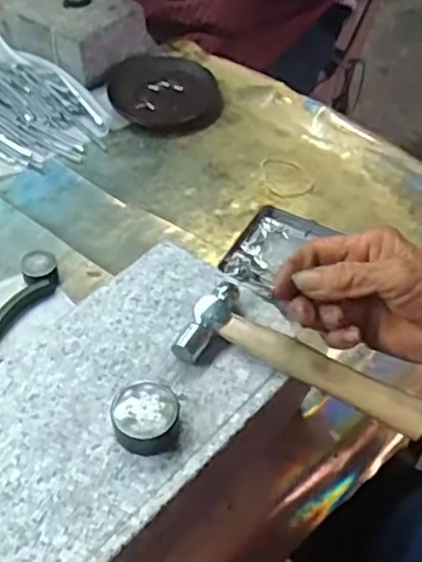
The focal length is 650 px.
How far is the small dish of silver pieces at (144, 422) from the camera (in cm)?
36.9
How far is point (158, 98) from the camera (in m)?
0.697
